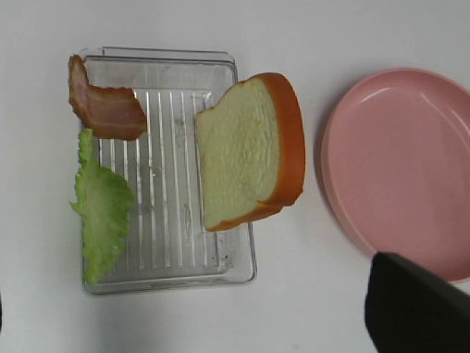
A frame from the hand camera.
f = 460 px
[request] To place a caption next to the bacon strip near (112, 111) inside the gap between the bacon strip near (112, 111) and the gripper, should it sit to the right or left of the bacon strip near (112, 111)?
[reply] Right.
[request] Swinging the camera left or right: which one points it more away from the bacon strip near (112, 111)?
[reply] Right.
